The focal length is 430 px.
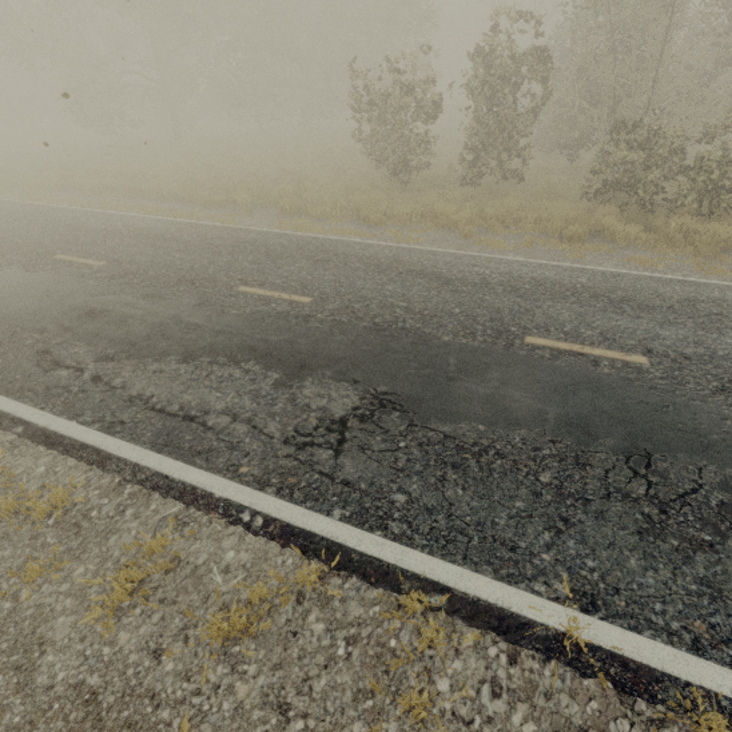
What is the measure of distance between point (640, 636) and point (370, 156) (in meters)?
14.8

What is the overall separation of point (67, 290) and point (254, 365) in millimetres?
4775

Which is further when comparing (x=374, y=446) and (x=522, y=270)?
(x=522, y=270)

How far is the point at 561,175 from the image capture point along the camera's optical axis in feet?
50.5

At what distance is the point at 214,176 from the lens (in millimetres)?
14992

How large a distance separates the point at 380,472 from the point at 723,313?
6.13 m

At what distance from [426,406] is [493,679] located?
256 cm

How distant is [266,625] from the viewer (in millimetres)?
3187

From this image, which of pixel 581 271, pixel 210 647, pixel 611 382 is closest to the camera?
pixel 210 647

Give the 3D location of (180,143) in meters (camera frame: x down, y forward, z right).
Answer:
(-13.63, 26.21, -11.28)

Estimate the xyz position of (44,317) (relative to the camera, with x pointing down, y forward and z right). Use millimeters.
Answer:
(-804, 7118, -5220)

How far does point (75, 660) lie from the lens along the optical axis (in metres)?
3.10

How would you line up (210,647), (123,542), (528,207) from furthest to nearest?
(528,207)
(123,542)
(210,647)

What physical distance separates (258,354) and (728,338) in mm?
6477

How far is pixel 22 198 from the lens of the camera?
50.0 feet

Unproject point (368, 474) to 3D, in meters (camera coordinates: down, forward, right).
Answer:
(1.03, 4.11, 0.02)

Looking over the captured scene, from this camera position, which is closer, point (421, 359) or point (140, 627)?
point (140, 627)

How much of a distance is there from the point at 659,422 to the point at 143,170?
2305cm

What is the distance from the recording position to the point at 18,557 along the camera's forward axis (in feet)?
12.4

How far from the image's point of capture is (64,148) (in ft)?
84.6

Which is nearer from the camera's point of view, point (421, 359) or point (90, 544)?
point (90, 544)

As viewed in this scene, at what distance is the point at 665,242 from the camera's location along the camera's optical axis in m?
9.69

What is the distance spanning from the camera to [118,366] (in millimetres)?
5831
